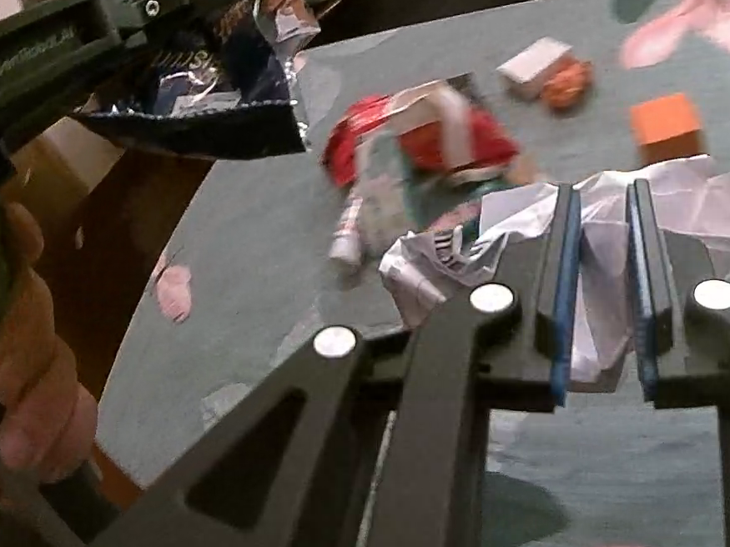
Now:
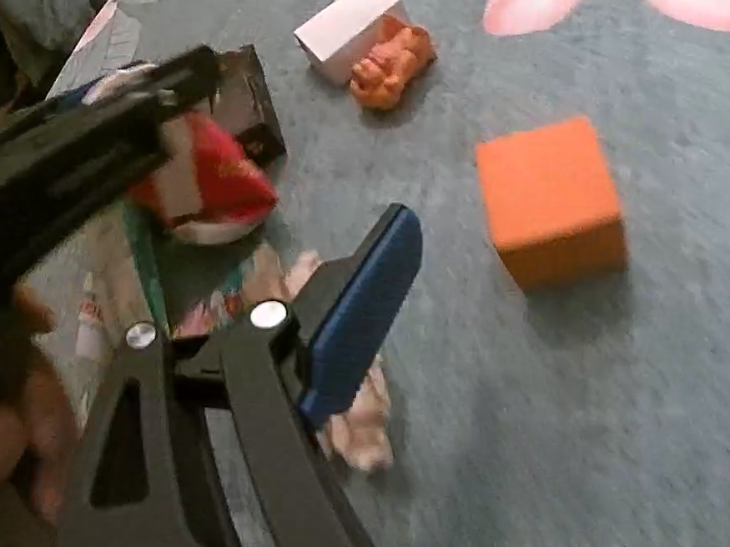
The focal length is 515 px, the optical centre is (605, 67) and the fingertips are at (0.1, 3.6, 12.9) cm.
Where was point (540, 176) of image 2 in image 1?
[662, 115]
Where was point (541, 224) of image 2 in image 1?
[664, 134]
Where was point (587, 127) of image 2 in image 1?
[684, 96]
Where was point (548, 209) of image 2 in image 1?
[667, 127]
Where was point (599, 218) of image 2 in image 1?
[691, 130]
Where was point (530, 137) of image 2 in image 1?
[656, 102]
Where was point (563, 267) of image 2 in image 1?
[676, 152]
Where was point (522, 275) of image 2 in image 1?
[656, 156]
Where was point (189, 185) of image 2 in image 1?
[465, 146]
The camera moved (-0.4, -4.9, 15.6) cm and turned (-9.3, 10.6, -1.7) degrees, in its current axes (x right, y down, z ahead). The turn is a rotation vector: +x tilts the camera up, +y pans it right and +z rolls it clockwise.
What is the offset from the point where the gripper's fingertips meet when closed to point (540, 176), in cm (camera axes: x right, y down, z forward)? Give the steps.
Match in image 1: (662, 115)
Lens distortion: small
Without the rotation = (662, 115) rotated by (9.3, -10.6, 1.7) degrees = (566, 31)
Disparity in y = 31 - 176 = -145 px
Pixels from centre = 31 - 67 = -36 px
Depth = (focal length · move down - pixels from centre · move ahead) / disparity = (515 · (-4.9) - (-36) · 15.6) / (-145) = (-2523.5 - (-561.6)) / (-145) = -1961.9 / (-145) = 13.5 cm
Right of the camera = (x - centre x) · depth / focal length = (540 - 605) · 13.5 / 515 = -1.7 cm
Down from the camera = (y - centre y) · depth / focal length = (176 - 67) · 13.5 / 515 = 2.9 cm
From the fingertips = (right, down, depth) - fingertips = (-1.7, 2.9, 13.5) - (0.1, 3.6, 12.9) = (-1.8, -0.7, 0.6) cm
If I closed now, would that point be between the fingertips? maybe
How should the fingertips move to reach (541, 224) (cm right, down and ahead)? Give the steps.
Match in image 1: (664, 134)
Lens distortion: small
Without the rotation = (664, 134) rotated by (9.3, -10.6, 1.7) degrees = (567, 50)
Disparity in y = 50 - 224 = -174 px
Pixels from centre = 50 - 67 = -17 px
Depth = (focal length · move down - pixels from centre · move ahead) / disparity = (515 · (-4.9) - (-17) · 15.6) / (-174) = (-2523.5 - (-265.2)) / (-174) = -2258.3 / (-174) = 13.0 cm
Right of the camera ≈ -1.7 cm
Down from the camera ≈ 4.1 cm
From the fingertips = (right, down, depth) - fingertips = (-1.7, 4.1, 13.0) - (0.1, 3.6, 12.9) = (-1.8, 0.5, 0.1) cm
If I closed now, would that point be between the fingertips? yes
